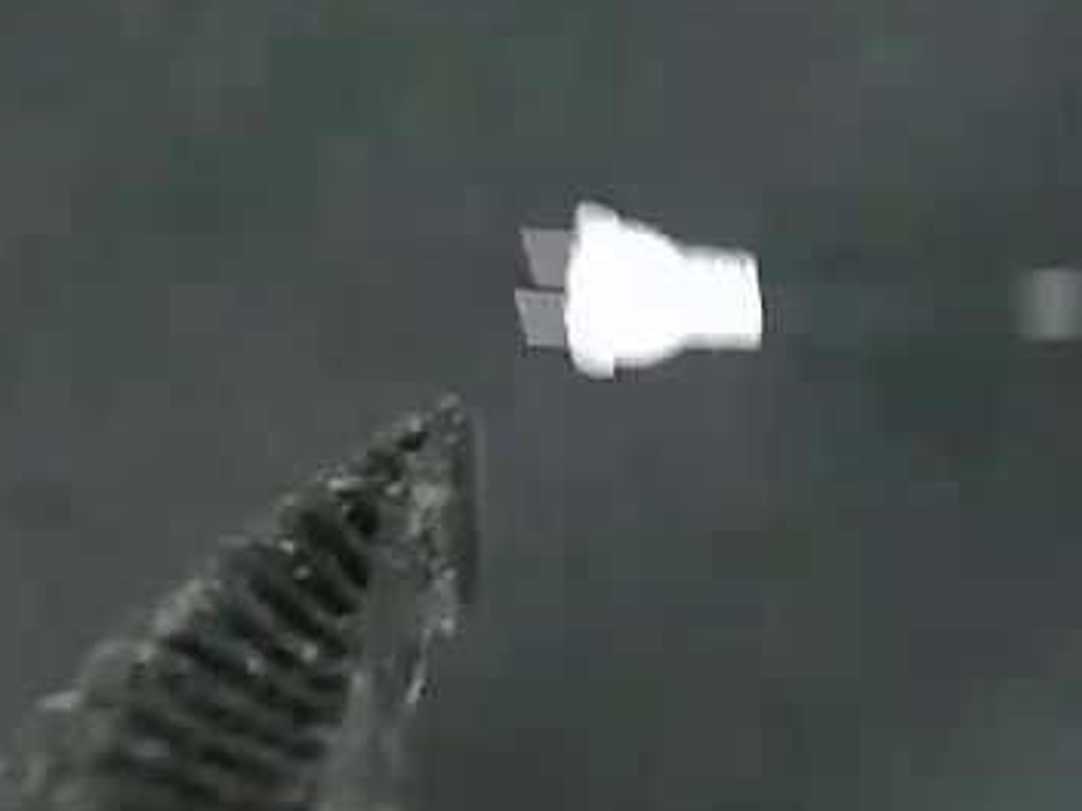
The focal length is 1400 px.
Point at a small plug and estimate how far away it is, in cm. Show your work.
Location: (651, 300)
Edge pixels: (613, 377), (658, 233)
Apparent span = sqrt((658 - 613)**2 + (377 - 233)**2) = 151 px
True span ~ 3.1 cm
Depth = focal length * true span / apparent span = 1400 * 3.1 / 151 = 28.7 cm
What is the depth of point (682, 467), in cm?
29.3
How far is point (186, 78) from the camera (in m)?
0.248
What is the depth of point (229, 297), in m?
0.258
